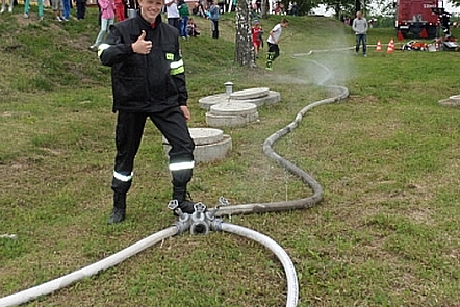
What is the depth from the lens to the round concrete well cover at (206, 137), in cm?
652.7
